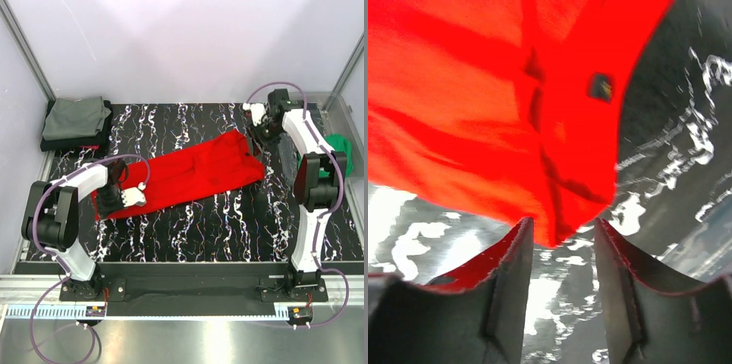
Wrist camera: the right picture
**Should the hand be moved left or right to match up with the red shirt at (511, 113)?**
left

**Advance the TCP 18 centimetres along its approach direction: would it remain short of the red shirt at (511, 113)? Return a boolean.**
false

